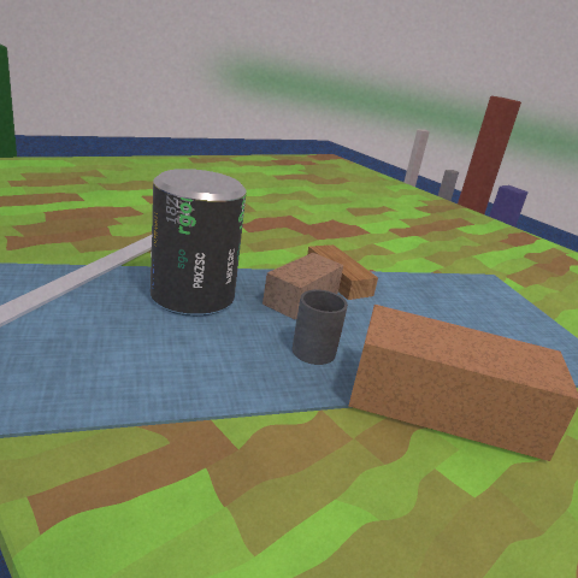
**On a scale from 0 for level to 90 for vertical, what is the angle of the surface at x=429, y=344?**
0°

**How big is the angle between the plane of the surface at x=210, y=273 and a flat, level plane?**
90°

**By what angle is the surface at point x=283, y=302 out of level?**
90°

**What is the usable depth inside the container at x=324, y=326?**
4.2 cm

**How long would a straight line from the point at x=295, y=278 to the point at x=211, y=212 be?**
10.3 cm

